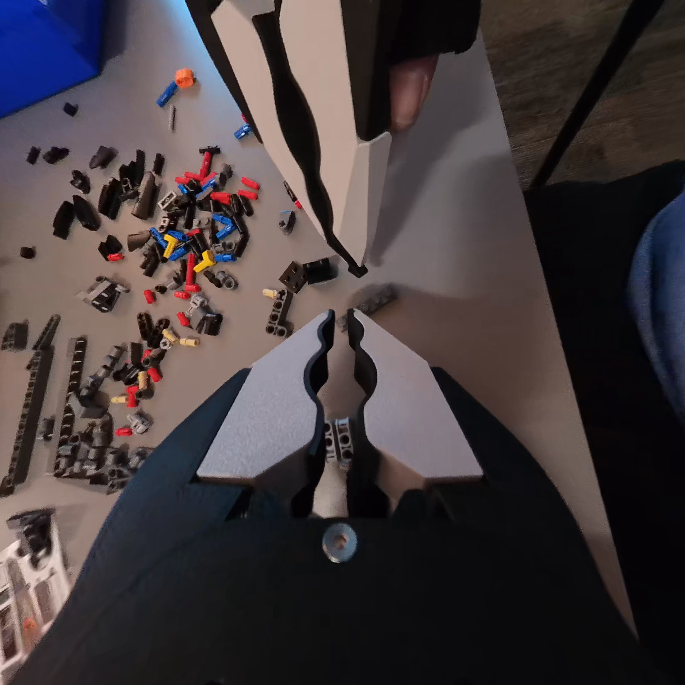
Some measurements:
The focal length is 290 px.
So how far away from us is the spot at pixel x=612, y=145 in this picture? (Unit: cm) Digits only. 84.6
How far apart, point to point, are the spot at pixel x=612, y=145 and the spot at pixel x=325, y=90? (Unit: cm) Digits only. 121.2
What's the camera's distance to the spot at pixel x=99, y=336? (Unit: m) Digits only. 0.226
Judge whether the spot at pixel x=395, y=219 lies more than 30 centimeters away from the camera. no
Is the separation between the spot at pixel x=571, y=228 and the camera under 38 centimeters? yes
